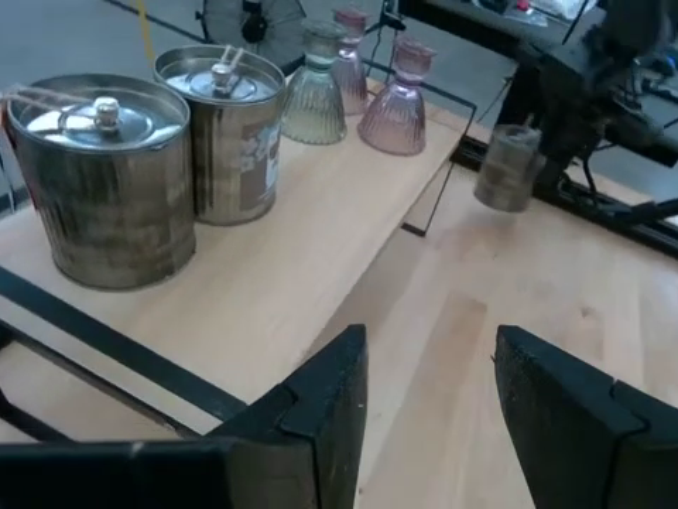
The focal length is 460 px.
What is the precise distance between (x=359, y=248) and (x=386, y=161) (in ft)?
0.418

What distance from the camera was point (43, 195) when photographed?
22.5cm

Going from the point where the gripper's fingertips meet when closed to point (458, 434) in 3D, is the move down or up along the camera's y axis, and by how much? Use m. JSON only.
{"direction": "down", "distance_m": 0.138}

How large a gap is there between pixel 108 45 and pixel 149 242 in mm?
2865

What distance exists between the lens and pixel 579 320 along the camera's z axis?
525mm

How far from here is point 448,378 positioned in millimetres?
433

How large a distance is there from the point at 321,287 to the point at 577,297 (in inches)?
16.22

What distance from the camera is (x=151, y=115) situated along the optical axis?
0.242m

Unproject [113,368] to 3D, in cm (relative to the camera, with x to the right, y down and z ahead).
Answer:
(-9.6, 4.9, 20.5)

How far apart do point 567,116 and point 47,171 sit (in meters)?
0.501

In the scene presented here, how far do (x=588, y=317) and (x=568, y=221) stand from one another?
0.208 m

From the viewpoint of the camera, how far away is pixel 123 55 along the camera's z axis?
2.574 meters

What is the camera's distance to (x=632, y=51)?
0.416 m

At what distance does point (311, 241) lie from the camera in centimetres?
32.1

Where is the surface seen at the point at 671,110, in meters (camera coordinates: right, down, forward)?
(0.769, -0.333, 0.981)

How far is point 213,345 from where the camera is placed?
0.246m

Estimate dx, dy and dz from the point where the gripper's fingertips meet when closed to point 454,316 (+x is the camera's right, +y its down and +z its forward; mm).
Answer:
(106, 48, 387)

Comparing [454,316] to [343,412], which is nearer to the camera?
[343,412]

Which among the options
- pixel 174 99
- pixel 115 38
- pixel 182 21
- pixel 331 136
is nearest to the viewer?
pixel 174 99

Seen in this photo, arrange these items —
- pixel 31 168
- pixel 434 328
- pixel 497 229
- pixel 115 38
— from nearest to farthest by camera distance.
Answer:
pixel 31 168, pixel 434 328, pixel 497 229, pixel 115 38

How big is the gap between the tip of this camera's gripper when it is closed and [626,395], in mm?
48

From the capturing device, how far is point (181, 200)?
0.251 metres

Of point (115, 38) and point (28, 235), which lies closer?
point (28, 235)

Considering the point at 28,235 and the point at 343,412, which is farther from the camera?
the point at 28,235

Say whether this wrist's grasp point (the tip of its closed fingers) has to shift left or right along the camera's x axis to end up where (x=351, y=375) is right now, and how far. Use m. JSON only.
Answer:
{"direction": "left", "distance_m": 0.019}

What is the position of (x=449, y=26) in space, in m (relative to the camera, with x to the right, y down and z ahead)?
(0.245, -0.504, 0.990)

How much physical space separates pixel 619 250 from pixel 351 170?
49.0cm
